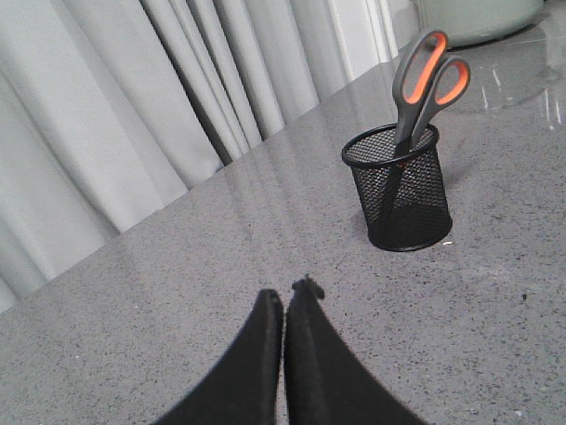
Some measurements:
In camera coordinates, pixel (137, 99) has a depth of 69.9 cm.
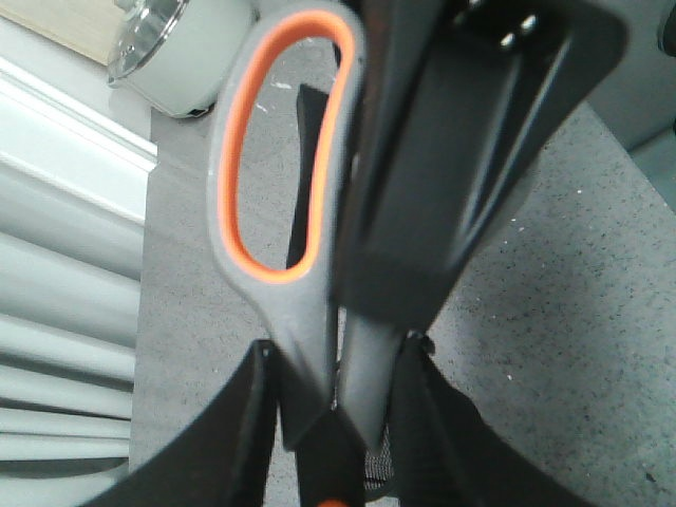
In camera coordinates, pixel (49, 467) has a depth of 59.0 cm.
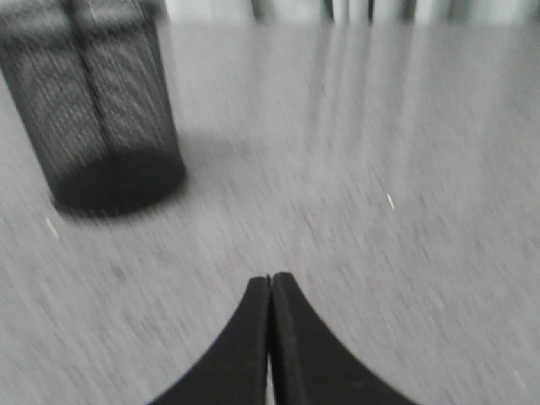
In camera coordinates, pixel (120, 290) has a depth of 19.4 cm.
